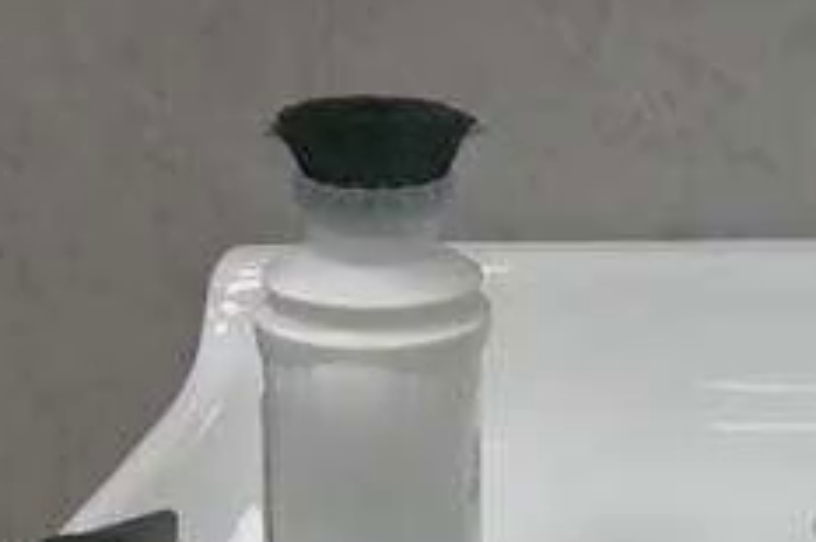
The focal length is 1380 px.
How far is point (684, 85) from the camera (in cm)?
41.9
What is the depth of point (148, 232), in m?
0.461
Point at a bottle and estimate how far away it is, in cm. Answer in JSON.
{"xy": [372, 309], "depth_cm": 21.7}
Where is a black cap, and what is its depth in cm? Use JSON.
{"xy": [348, 141], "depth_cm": 21.9}
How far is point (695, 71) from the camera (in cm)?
41.8
